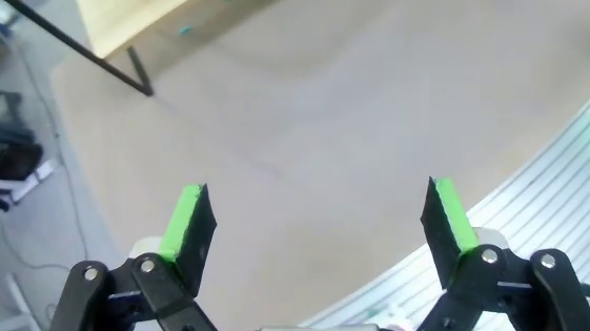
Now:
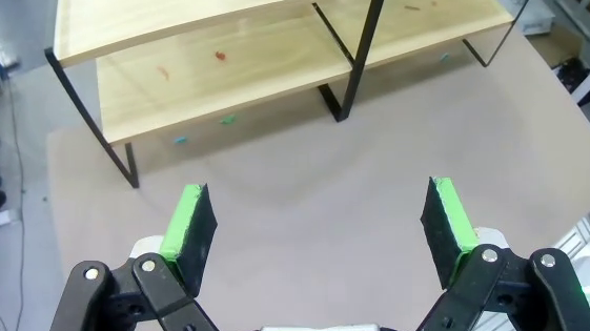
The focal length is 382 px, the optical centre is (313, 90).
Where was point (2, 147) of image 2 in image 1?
[25, 101]
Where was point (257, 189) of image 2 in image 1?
[280, 62]
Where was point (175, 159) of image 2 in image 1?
[184, 52]
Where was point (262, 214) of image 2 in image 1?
[291, 89]
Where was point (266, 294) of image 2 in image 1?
[314, 177]
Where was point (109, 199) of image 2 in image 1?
[127, 116]
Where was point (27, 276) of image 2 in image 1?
[83, 218]
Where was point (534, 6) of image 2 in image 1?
out of view
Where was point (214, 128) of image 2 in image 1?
[218, 7]
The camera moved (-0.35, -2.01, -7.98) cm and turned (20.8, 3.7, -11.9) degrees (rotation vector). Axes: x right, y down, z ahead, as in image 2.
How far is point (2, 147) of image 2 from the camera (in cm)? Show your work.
Match in image 1: (25, 101)
Lens distortion: too large to triangulate
Depth: about 139.3 cm
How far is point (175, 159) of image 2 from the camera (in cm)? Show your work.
Match in image 1: (184, 52)
Lens distortion: too large to triangulate
Depth: about 66.0 cm
